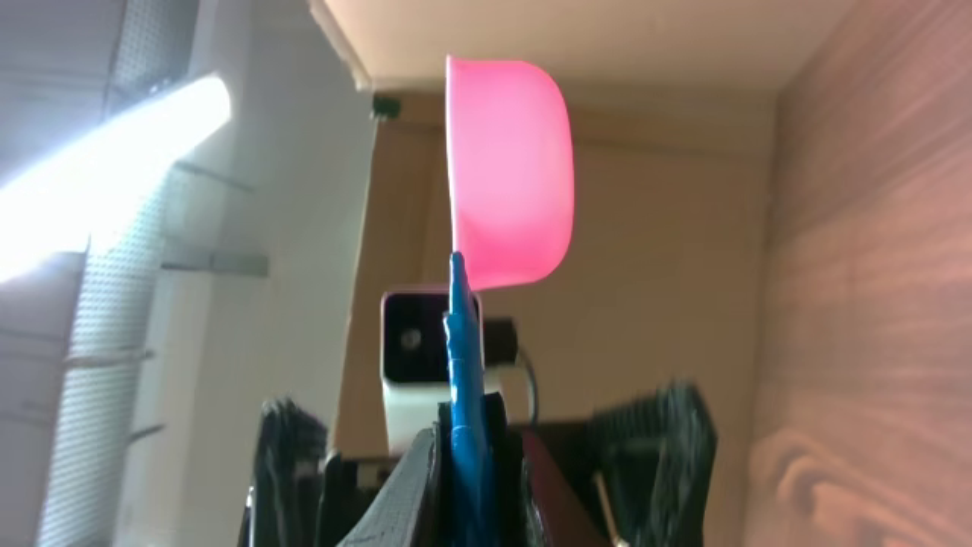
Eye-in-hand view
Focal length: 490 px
depth reading for the pink scoop at (508, 123) = 129mm
the pink scoop at (508, 123)_width = 33mm
